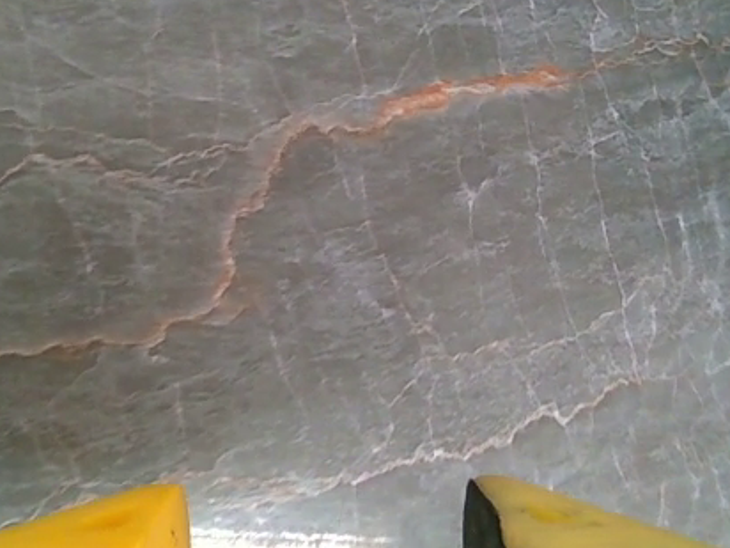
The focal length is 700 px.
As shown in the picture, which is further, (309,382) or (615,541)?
(309,382)

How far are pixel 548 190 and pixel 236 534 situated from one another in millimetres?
111

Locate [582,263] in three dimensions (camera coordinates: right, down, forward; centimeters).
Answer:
(5.6, -0.3, 18.4)

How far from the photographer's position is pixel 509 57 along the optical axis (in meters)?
0.174

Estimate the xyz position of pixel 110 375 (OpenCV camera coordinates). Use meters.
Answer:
(-0.051, 0.020, 0.137)

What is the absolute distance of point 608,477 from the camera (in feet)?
0.614

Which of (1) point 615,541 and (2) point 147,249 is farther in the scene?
(2) point 147,249

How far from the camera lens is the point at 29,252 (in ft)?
0.427

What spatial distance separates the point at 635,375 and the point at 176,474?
0.398 feet

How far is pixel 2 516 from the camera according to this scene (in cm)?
12.9

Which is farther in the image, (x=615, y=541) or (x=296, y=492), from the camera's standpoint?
(x=296, y=492)

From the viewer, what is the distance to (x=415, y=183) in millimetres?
164

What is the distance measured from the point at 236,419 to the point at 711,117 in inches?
6.10

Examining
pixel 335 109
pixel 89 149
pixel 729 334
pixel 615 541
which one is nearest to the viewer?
pixel 615 541

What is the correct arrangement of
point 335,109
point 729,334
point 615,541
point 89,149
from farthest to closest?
point 729,334 > point 335,109 > point 89,149 > point 615,541

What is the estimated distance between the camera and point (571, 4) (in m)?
0.181

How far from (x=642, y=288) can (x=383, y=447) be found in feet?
0.276

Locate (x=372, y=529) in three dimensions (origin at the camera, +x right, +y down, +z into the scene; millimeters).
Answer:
(2, 58, 160)

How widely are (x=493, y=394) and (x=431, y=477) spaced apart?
25mm

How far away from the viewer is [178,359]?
0.142 metres

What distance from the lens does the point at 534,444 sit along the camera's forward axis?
178mm

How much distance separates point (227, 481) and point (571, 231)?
0.343 ft

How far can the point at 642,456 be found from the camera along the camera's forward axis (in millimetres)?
192
